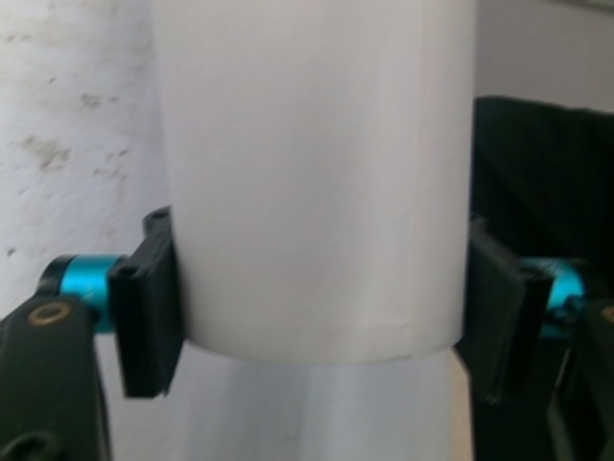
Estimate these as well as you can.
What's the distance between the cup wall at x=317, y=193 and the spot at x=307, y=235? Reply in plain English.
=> About 0.3 inches.
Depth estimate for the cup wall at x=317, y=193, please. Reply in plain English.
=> Close to 2.8 inches.
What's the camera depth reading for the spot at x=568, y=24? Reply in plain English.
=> Roughly 43.1 inches.
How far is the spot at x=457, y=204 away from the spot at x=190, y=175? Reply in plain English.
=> roughly 2.0 inches
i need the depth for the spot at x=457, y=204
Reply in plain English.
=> Around 3.2 inches.
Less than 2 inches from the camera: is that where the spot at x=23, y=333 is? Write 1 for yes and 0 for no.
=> 0
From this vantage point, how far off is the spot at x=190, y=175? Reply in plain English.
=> The depth is 3.0 inches.
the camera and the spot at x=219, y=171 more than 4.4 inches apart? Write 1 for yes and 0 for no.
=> 0
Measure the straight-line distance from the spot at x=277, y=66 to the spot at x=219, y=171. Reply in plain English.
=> The distance is about 0.8 inches.
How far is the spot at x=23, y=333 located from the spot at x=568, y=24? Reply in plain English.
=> About 53.5 inches.
